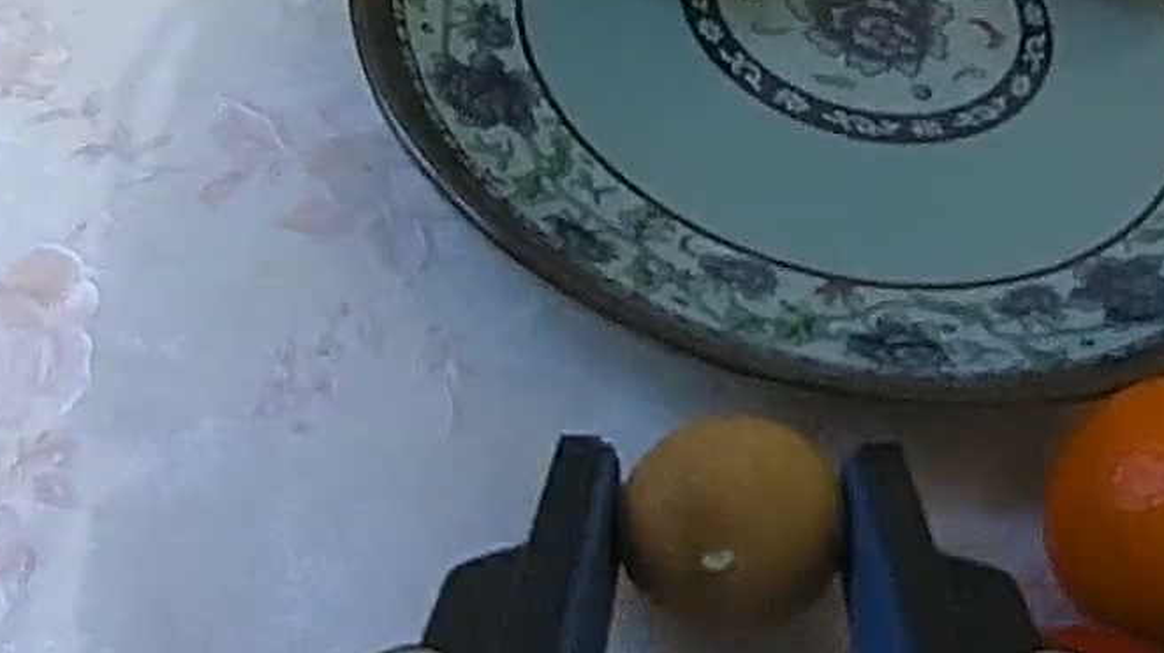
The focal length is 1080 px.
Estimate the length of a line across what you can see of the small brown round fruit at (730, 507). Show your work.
True size ≈ 2.3 cm
Opposite edges: (730, 416), (730, 625)
Size in the image = 625 - 416 = 209 px
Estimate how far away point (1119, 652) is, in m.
0.106
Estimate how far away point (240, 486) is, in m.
0.127
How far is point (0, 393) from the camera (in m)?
0.129
